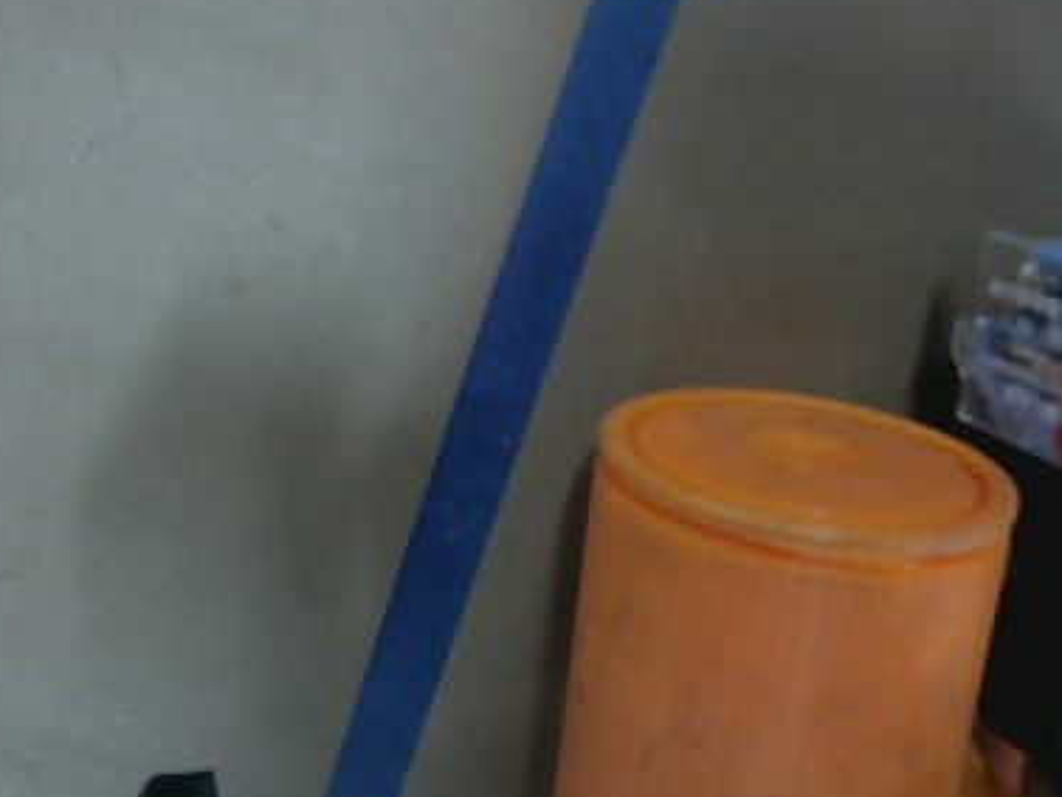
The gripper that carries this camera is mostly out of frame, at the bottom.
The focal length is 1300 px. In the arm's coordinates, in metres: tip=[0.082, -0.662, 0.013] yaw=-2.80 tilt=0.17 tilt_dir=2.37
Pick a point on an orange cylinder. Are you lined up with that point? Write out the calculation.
Orange cylinder: at (795, 553)
Spot straight below the gripper: (607, 793)
Offset right in the image ~ 0.015 m
Offset up in the image ~ 0.042 m
Image right, in the arm's axes = (cos(yaw), sin(yaw)) = (cos(-2.80), sin(-2.80)) = (-0.942, -0.335)
Image up, in the arm's axes = (-sin(yaw), cos(yaw)) = (0.335, -0.942)
Move = offset right * image right + offset up * image up = 0.015 * (-0.942, -0.335) + 0.042 * (0.335, -0.942) = (0.000, -0.045) m
New position = tip + move = (0.082, -0.662) + (0.000, -0.045) = (0.082, -0.707) m
Length of the move = sqrt(0.000**2 + (-0.045)**2) = 0.045 m
Lined up (within 0.02 m)? 0.045 >= 0.02, so no
